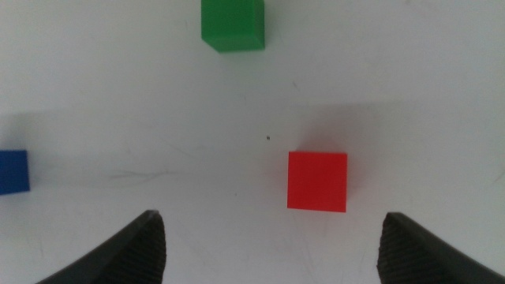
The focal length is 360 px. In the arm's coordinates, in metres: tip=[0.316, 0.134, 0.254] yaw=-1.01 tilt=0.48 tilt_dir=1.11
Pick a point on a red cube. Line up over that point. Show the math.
Red cube: at (318, 181)
Where the gripper would land: (319, 191)
Offset right in the picture ≈ -0.001 m
Offset up in the picture ≈ 0.009 m
Picture right, in the arm's axes = (cos(yaw), sin(yaw)) = (cos(-1.01), sin(-1.01)) = (0.532, -0.847)
Picture up, in the arm's axes = (-sin(yaw), cos(yaw)) = (0.847, 0.532)
Move = offset right * picture right + offset up * picture up = -0.001 * (0.532, -0.847) + 0.009 * (0.847, 0.532) = (0.007, 0.006) m
Target = tip + move = (0.316, 0.134) + (0.007, 0.006) = (0.323, 0.140) m
Distance to move = sqrt(0.007^2 + 0.006^2) = 0.009 m
Lined up before the move (within 0.02 m)? 0.009 < 0.02, so yes
